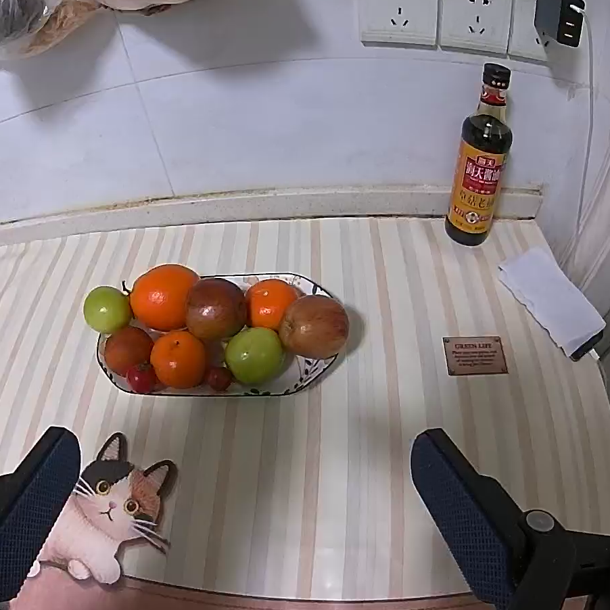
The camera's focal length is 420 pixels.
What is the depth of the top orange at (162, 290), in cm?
45.2
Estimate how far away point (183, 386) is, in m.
0.408
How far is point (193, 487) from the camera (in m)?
0.376
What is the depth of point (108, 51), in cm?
39.4
